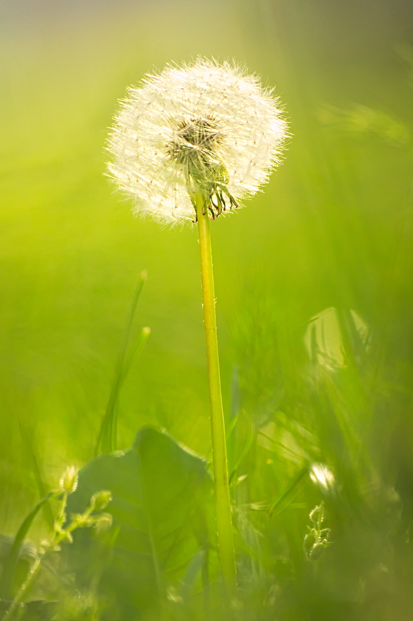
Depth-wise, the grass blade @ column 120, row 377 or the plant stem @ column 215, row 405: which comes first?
plant stem
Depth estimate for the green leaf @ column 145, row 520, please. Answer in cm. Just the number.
17.8
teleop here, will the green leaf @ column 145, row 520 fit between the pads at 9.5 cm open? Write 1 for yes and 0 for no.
1
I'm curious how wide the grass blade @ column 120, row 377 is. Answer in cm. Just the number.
0.3
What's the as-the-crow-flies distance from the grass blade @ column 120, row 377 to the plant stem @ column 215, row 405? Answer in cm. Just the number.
3.8
